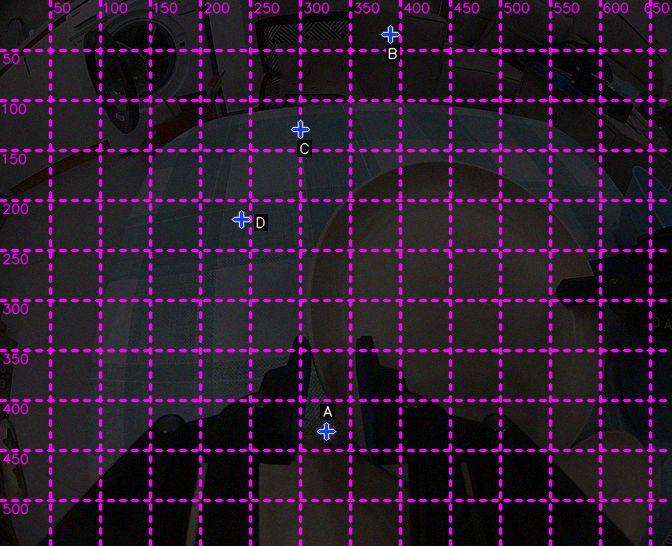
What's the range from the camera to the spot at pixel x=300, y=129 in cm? 30 cm
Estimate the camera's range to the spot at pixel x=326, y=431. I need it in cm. 15 cm
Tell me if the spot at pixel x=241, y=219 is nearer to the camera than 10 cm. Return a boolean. false
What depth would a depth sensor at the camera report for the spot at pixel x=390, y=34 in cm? 72 cm
